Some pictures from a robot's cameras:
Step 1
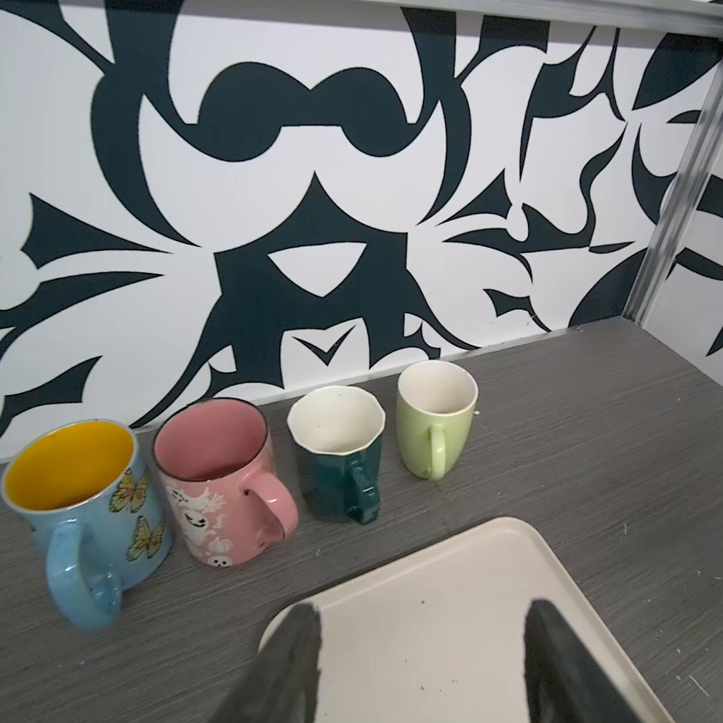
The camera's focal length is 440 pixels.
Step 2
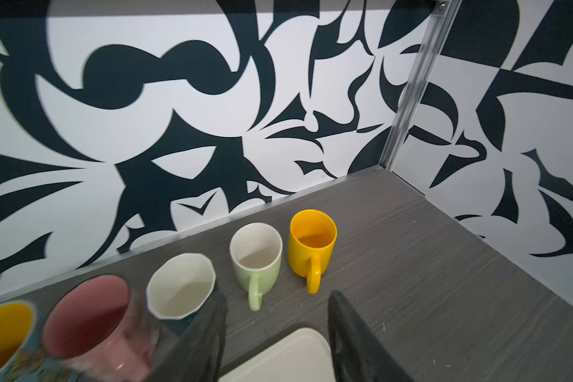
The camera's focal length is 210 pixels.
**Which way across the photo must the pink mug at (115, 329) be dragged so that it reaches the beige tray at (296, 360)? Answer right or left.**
right

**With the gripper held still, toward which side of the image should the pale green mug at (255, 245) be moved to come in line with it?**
right

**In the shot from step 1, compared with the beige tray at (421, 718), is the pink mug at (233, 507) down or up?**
up

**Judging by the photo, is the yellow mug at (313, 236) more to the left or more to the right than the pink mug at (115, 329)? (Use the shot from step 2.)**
right

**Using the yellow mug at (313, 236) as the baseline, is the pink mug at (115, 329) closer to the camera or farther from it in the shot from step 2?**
closer

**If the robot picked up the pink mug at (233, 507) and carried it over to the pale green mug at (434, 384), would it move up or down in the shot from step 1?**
up

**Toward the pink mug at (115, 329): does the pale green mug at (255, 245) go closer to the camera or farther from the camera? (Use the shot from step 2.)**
closer

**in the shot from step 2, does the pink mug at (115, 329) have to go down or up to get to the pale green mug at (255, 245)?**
up

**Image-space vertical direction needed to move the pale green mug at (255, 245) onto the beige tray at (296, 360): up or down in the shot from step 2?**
down

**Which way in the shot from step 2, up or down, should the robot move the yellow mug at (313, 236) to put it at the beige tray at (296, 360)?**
down

